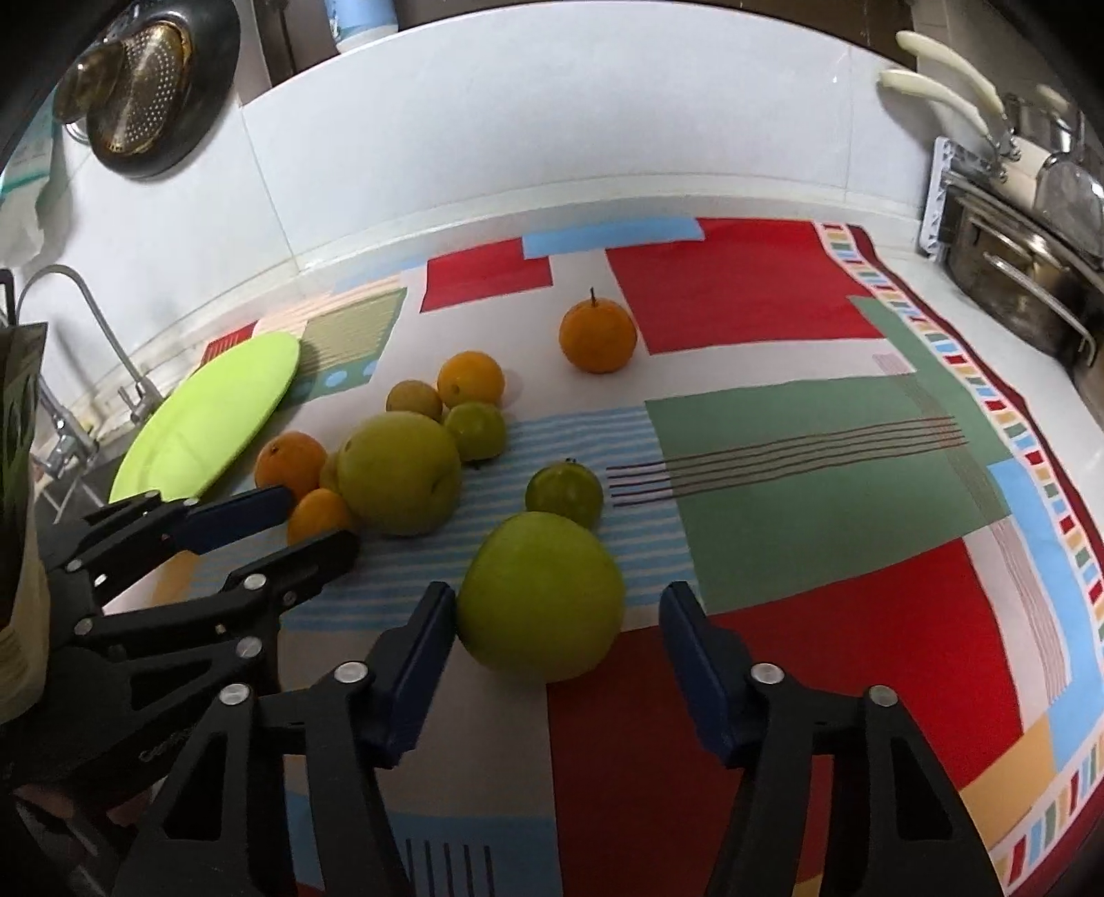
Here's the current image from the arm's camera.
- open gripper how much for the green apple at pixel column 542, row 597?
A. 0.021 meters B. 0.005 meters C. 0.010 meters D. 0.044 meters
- D.
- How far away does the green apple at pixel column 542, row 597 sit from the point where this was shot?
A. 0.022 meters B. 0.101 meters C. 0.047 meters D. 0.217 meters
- B.
